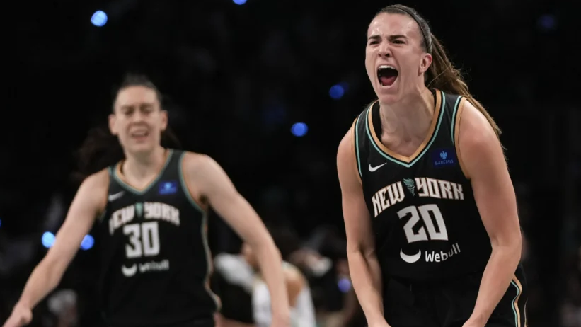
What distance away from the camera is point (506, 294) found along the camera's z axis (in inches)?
274

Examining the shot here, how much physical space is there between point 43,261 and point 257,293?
15.0 ft

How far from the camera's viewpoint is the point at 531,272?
1938 cm

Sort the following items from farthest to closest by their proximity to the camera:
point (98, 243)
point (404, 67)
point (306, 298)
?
1. point (98, 243)
2. point (306, 298)
3. point (404, 67)

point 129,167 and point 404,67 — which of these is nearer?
point 404,67

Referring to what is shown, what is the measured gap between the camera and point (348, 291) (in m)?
17.8

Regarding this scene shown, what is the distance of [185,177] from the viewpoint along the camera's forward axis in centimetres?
1005

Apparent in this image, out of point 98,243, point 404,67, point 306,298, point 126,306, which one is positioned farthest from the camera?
point 98,243

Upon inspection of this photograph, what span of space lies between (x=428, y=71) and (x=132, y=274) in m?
2.85

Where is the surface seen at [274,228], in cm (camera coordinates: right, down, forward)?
(-14, 58, 1661)

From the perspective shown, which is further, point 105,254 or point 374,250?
point 105,254

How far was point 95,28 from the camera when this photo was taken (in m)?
19.1

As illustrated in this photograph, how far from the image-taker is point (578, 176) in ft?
70.7

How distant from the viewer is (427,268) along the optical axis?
6988 millimetres

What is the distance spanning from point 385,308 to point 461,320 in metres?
0.45

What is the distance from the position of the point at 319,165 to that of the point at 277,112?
2.50 ft

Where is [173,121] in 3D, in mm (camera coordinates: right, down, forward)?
(-1130, -407, 18234)

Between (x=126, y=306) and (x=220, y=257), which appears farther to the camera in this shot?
(x=220, y=257)

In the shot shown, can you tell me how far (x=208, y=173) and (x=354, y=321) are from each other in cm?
827

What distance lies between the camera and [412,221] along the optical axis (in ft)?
23.1

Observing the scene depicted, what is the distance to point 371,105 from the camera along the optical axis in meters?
7.41

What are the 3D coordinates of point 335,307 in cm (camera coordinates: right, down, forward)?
(41, 133, 1739)

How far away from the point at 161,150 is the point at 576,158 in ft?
38.8
